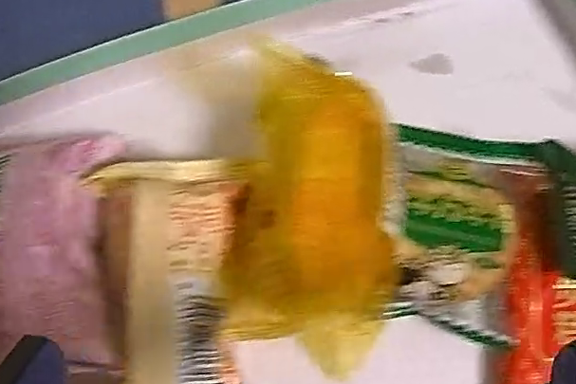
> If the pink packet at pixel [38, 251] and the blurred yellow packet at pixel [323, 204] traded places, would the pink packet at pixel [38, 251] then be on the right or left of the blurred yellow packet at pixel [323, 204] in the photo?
right
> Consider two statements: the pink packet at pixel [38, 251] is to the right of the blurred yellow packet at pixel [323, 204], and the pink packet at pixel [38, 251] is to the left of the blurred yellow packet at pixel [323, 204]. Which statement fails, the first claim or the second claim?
the first claim
